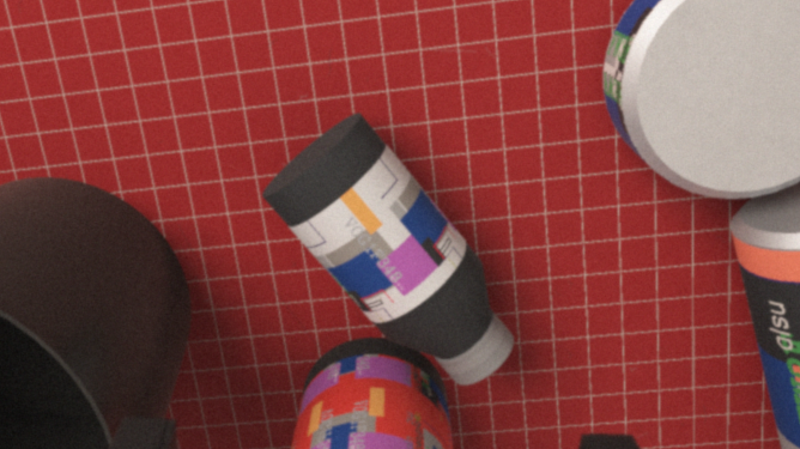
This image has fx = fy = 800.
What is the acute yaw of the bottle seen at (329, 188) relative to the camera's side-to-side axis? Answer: 52 degrees
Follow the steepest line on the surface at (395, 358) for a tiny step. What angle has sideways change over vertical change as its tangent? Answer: 1 degree
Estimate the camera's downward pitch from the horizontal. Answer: 70 degrees
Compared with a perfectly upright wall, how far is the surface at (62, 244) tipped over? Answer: 3 degrees
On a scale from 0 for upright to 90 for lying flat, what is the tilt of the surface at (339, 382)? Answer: 0 degrees
